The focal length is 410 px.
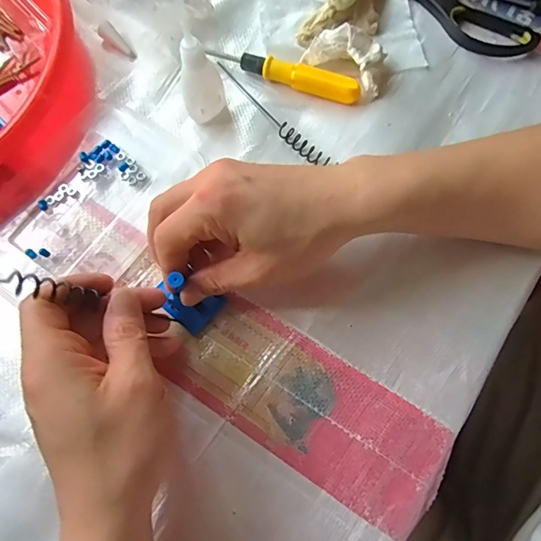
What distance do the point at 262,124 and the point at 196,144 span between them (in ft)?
0.19

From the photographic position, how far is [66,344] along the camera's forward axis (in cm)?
20.4

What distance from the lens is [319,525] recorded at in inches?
9.30

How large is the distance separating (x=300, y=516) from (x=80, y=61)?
15.35 inches

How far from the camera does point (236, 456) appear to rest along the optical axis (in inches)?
9.93

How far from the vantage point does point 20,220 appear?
0.32 metres

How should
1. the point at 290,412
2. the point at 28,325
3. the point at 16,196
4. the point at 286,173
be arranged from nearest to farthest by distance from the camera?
the point at 28,325 → the point at 286,173 → the point at 290,412 → the point at 16,196

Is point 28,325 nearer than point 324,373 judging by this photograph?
Yes

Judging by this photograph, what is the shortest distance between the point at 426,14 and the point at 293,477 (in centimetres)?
39.9

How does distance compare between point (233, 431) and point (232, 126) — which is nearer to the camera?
point (233, 431)

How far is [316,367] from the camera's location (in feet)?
0.88

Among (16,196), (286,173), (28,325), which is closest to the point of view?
(28,325)

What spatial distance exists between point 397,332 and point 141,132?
0.828 ft

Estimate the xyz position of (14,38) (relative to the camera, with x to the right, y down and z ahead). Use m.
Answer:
(-0.224, -0.202, 0.378)

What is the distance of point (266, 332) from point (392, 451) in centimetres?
11.1

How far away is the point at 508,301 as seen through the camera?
0.28m

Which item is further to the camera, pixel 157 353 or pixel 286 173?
pixel 157 353

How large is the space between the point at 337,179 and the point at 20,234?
238 millimetres

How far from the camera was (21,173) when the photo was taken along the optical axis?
1.110 ft

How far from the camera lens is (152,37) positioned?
37.3cm

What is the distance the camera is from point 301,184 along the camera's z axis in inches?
9.04

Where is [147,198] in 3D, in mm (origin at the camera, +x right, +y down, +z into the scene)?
(-94, -55, 322)

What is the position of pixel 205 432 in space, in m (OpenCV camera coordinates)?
(-0.041, 0.104, 0.259)
